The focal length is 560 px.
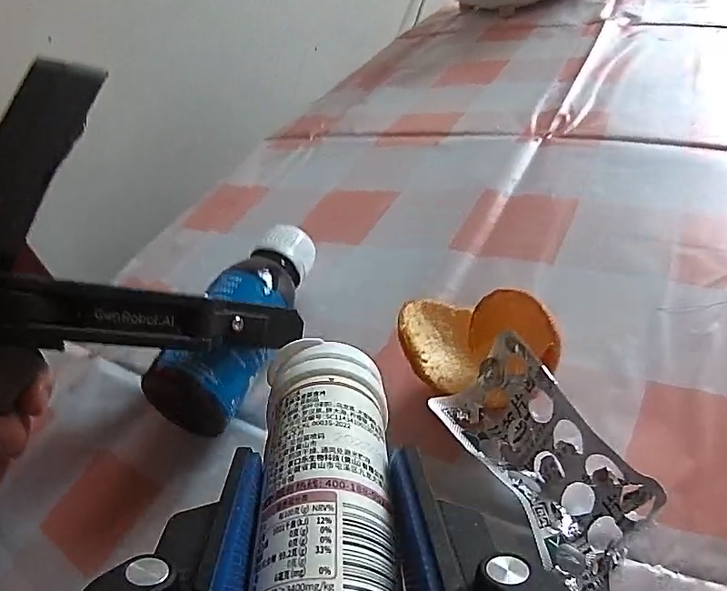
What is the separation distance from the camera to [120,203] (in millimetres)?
619

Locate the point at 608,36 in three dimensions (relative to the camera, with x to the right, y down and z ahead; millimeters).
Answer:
(234, -246, 453)

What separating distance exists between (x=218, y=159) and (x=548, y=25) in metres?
0.449

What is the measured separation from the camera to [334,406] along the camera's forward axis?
0.129 m

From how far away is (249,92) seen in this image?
73.6cm

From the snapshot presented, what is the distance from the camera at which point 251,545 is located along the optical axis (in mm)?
97

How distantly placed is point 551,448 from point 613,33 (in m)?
0.452

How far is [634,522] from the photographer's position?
5.93 inches

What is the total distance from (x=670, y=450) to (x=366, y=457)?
11.7 centimetres

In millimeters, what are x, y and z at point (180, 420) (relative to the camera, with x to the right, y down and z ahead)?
(-81, 55, 236)

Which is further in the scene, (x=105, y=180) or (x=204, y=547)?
(x=105, y=180)

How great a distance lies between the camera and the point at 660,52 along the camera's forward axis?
39.8 centimetres

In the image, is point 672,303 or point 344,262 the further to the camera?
point 344,262

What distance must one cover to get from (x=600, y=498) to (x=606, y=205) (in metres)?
0.170

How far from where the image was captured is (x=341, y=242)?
12.88 inches

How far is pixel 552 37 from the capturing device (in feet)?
1.596

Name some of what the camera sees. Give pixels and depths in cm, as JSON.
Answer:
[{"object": "white pill bottle", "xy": [328, 543], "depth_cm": 9.2}]

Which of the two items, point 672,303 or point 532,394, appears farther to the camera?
point 672,303
